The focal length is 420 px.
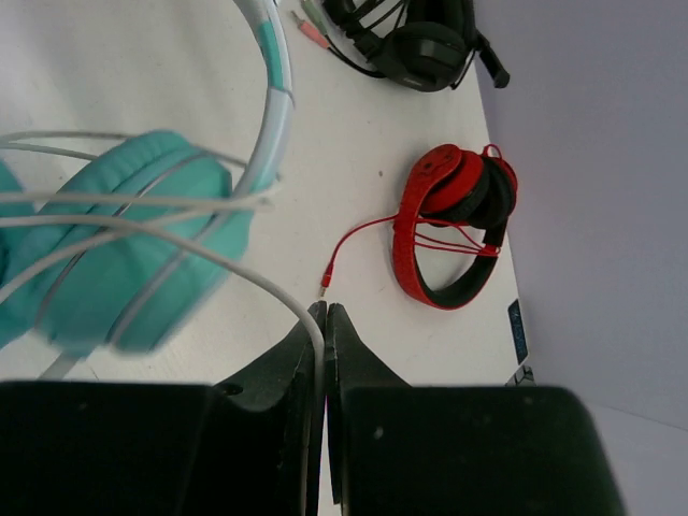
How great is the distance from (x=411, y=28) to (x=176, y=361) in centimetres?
36.6

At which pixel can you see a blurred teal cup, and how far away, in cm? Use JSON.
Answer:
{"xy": [118, 253], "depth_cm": 13.0}

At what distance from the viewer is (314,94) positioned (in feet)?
1.317

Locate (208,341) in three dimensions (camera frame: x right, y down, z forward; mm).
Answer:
(-114, 64, 352)

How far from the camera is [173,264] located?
0.439 ft

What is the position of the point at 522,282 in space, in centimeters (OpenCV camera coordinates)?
(28.0, 2.8, 65.8)

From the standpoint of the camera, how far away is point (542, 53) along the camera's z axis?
497 millimetres

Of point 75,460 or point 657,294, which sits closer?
point 75,460

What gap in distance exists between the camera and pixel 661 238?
490 mm

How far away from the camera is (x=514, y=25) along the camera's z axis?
0.506 meters

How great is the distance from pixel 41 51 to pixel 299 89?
0.649 ft

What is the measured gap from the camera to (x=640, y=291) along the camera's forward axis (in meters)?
0.535

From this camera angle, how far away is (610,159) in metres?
0.494

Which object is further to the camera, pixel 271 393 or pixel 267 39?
pixel 267 39

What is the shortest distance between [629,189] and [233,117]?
455 mm

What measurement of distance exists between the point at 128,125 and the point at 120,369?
0.180m

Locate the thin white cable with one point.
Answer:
(253, 274)

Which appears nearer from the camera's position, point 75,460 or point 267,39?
point 75,460

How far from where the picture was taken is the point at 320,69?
0.405 m
